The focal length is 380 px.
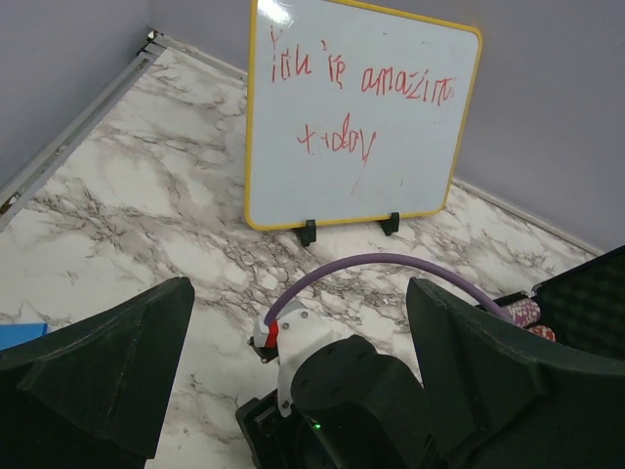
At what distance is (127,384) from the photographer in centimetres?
9.7

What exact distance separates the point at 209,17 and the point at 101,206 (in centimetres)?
38.1

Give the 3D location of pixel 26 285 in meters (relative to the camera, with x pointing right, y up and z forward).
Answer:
(-0.298, -0.048, 0.390)

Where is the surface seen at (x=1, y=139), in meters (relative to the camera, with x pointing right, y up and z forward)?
(-0.359, 0.114, 0.432)

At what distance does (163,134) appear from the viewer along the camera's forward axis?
549 mm

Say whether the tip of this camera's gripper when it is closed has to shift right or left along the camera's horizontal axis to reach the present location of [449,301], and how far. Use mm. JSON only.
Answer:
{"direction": "right", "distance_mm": 46}

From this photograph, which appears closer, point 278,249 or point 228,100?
point 278,249

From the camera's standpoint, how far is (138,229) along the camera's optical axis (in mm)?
465

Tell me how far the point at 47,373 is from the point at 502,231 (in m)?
0.783

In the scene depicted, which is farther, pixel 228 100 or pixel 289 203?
pixel 228 100

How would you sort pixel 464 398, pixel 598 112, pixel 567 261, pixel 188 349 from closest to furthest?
pixel 464 398
pixel 188 349
pixel 598 112
pixel 567 261

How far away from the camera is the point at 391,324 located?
534mm

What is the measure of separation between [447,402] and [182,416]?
355mm

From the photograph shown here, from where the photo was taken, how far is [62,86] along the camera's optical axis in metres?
0.500

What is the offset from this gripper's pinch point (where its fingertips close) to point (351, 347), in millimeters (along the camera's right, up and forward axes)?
(29, -48, 89)

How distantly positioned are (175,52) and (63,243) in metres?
0.391

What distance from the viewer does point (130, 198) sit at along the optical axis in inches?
18.92

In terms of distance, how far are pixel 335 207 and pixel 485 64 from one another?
1.070ft

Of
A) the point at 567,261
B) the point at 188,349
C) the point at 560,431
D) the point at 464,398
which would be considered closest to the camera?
the point at 560,431

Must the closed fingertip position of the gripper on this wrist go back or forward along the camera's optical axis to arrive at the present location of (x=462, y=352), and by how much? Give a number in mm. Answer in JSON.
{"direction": "back", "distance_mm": 55}

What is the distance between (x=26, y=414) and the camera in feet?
0.208

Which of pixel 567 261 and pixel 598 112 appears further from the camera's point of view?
pixel 567 261

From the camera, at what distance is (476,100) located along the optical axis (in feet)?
2.080

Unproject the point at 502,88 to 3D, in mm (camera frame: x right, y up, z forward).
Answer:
(299, 241, 607)

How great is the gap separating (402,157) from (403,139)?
27mm

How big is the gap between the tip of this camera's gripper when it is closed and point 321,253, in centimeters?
40.1

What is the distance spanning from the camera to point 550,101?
23.83 inches
